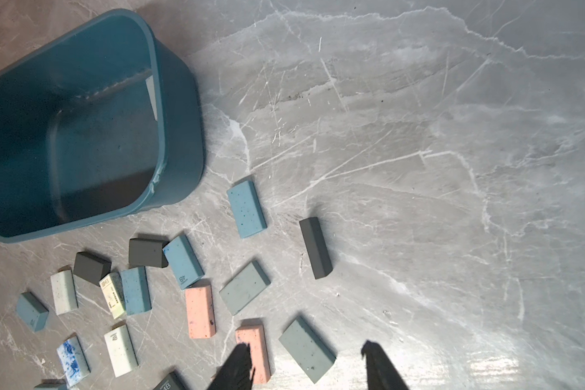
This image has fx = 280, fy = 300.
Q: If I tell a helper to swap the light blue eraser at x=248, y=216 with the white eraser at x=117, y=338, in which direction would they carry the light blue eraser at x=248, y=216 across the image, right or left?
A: left
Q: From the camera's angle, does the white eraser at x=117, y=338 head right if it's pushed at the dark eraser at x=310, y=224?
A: yes
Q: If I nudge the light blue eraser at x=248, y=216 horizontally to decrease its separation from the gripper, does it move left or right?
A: right
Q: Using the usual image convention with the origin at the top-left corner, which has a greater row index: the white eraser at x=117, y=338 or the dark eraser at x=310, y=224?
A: the white eraser
